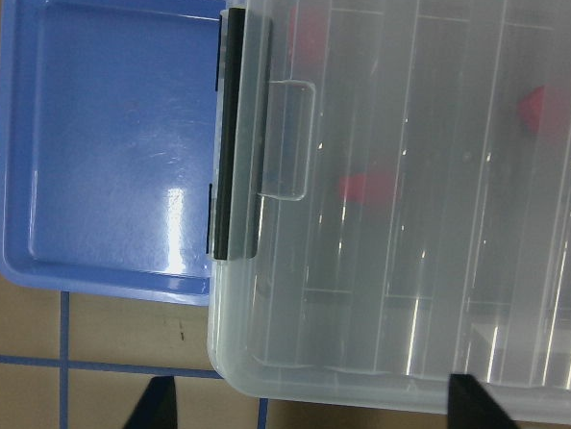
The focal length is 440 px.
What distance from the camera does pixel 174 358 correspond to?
1.710 ft

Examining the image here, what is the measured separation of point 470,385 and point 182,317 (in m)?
0.424

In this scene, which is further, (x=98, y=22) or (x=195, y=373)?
(x=195, y=373)

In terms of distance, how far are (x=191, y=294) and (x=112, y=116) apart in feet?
0.701

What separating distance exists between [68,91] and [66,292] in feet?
0.739

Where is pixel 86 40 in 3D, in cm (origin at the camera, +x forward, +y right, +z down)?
(47.4, -21.3, -18.6)

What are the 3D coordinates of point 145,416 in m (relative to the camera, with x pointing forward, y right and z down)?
(0.117, -0.037, 0.053)

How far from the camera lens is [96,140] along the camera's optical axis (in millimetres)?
487

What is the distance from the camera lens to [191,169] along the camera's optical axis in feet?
1.615

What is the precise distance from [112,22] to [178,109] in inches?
4.42

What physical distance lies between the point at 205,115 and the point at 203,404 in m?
0.337

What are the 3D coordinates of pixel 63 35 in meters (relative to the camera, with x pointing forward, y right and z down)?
(0.473, -0.237, -0.192)

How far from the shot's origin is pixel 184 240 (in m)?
0.502

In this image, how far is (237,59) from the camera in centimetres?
31.5

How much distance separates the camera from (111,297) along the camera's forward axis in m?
0.509

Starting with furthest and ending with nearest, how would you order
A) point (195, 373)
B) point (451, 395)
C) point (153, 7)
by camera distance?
point (195, 373), point (153, 7), point (451, 395)

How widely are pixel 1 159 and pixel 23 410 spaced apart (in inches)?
11.82

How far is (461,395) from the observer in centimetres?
13.4

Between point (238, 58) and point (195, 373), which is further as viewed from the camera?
point (195, 373)

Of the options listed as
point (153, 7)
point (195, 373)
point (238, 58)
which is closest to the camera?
point (238, 58)

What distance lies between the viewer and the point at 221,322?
1.113 feet

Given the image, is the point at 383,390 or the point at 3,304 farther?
the point at 3,304

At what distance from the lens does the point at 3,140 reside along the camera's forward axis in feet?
1.528
